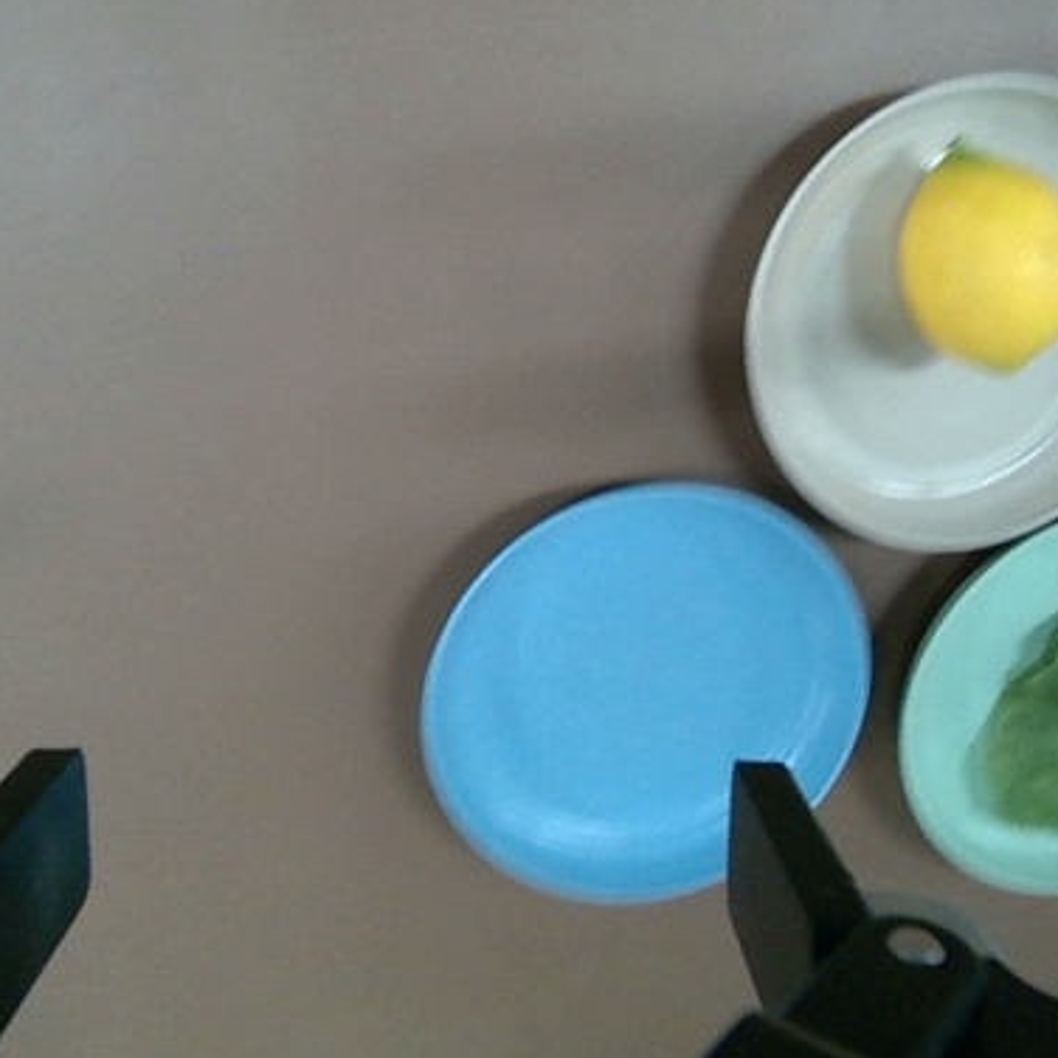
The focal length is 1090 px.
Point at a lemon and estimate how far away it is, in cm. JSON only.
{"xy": [991, 263], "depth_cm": 40.6}
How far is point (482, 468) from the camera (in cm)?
46.6
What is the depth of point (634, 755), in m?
0.500
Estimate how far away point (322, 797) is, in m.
0.495
